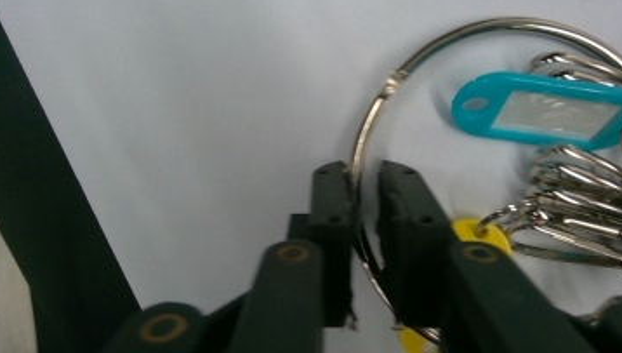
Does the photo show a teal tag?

Yes.

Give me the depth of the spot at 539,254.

Approx. 10.5 centimetres.

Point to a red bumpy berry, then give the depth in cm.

This photo doesn't show any red bumpy berry.

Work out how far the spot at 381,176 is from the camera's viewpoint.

Approx. 9.9 centimetres.

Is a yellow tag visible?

Yes.

